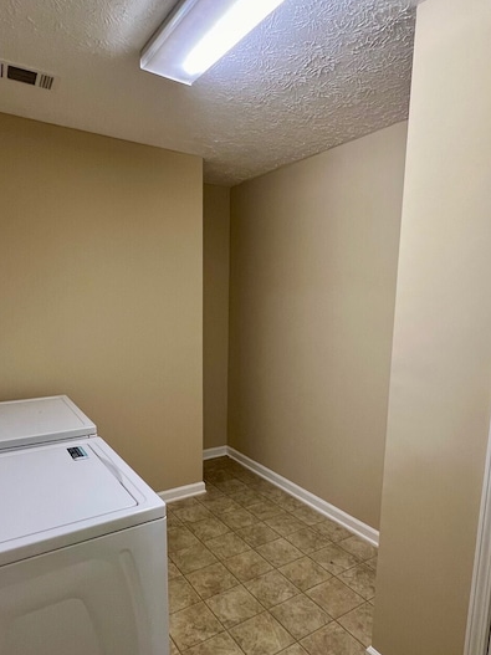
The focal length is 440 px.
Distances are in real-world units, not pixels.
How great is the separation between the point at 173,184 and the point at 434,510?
2423 mm

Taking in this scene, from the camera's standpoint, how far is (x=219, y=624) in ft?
6.26

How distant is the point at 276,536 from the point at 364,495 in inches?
24.3

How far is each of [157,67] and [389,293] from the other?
5.20ft

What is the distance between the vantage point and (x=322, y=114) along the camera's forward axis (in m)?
2.31

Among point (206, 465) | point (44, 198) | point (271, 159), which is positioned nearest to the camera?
point (44, 198)

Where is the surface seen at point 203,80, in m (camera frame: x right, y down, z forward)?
(-0.17, -1.03, 1.96)

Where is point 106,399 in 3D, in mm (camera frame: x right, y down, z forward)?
(-887, 477, 2777)

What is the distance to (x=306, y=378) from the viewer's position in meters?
3.10

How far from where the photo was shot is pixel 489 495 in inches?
49.5

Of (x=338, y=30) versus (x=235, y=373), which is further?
(x=235, y=373)

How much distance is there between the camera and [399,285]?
1547 mm

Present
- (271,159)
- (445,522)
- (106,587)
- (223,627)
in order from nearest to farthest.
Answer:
(106,587) → (445,522) → (223,627) → (271,159)

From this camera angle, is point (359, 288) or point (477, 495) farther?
point (359, 288)

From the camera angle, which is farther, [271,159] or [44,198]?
[271,159]

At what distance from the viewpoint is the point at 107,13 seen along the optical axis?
1.54m

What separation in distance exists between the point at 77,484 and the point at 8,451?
1.60ft

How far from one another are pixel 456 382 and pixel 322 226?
1.78m

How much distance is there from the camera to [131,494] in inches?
50.4

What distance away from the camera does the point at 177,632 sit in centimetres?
187

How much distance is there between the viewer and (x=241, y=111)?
2.27 meters

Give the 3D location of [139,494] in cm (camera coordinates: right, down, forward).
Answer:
(-32, 51, 128)

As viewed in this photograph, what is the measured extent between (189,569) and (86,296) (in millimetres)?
1694
